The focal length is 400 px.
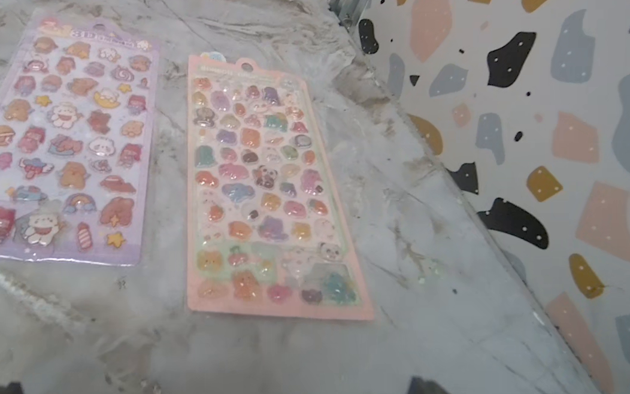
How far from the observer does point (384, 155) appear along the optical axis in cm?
30.5

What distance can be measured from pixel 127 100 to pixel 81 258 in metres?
0.113

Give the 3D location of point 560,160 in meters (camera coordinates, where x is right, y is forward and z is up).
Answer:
(0.162, 0.328, 0.025)

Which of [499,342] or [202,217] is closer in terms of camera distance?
[202,217]

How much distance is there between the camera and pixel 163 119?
24.3 centimetres

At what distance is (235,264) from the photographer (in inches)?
7.95

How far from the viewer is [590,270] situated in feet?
1.038

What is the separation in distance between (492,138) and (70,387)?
34.2 cm

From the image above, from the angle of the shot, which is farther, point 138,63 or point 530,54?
point 530,54

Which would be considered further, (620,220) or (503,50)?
(503,50)

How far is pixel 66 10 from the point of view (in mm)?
272

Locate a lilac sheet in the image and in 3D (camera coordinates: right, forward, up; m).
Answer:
(48,141), at (-0.150, 0.198, 0.029)

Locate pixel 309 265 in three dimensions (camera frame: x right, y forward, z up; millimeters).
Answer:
(-6, 221, -34)

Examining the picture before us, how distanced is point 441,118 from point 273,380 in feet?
0.981

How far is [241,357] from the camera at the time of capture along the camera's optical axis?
0.578 feet

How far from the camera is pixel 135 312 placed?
6.55 inches

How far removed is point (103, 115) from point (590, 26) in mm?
319

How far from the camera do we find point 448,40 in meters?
0.395

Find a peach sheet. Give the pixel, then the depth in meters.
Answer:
(264, 190), 0.240 meters
